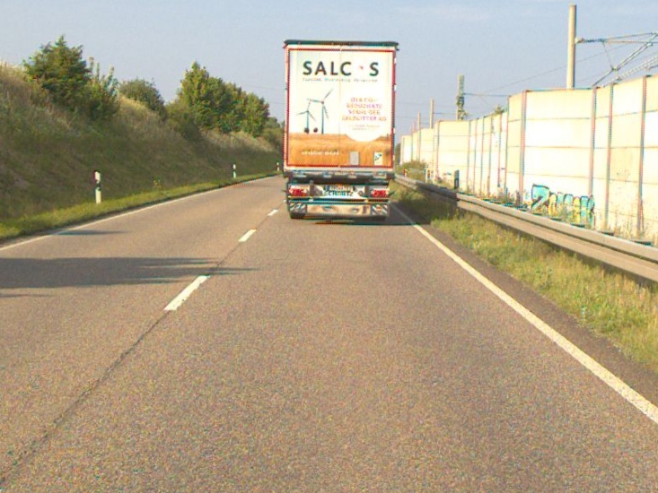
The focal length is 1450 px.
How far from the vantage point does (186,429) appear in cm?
838

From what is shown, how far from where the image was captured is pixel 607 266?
17765 mm

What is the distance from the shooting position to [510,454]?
25.0 ft

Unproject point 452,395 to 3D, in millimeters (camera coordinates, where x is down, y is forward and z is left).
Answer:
(940, 9637, -817)

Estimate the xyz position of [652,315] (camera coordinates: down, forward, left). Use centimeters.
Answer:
(60, 1331, -297)

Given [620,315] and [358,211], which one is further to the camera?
[358,211]

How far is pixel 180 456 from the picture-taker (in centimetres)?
762

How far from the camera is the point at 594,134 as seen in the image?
50691mm

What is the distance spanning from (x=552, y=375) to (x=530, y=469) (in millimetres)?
3164

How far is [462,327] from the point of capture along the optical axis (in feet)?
44.0

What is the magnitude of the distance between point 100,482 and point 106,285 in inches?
417

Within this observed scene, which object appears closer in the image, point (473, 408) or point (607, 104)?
point (473, 408)

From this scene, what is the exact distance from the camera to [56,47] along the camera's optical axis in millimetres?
70693

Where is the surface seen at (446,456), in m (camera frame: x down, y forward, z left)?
(1.05, 7.66, -0.62)

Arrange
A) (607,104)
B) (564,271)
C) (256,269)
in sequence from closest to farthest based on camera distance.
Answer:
(564,271) < (256,269) < (607,104)

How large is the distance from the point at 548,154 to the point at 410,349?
141ft

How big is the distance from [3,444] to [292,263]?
13.6 m

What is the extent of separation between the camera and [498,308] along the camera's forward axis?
1514cm

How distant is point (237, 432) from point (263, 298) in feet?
25.0

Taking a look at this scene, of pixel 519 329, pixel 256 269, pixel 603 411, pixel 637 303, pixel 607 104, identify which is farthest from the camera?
pixel 607 104

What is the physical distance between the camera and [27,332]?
41.9ft

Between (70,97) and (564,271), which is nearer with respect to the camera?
(564,271)

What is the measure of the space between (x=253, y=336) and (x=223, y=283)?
512 centimetres
